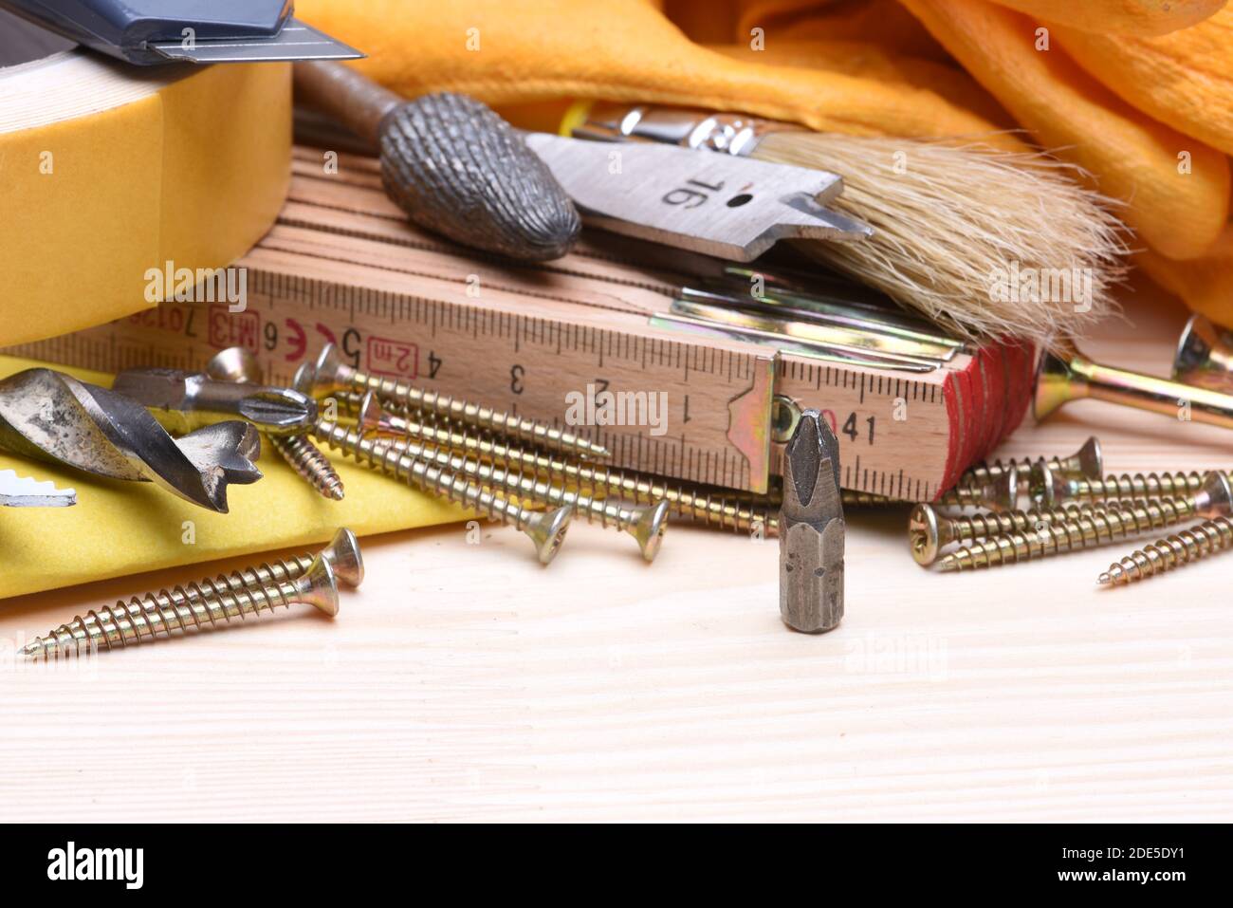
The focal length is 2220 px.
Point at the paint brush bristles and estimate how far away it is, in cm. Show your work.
Pixel: (968, 231)
Opposite edges: (753, 153), (1116, 283)
Size in the image = sqrt((1116 - 753)**2 + (283 - 153)**2) = 386 px
Actual size ~ 5.1 cm
Depth = focal length * actual size / size in the image = 2220 * 5.1 / 386 = 29.3 cm
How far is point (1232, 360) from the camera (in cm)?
31.7
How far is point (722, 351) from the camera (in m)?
0.283
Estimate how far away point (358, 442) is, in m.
0.287
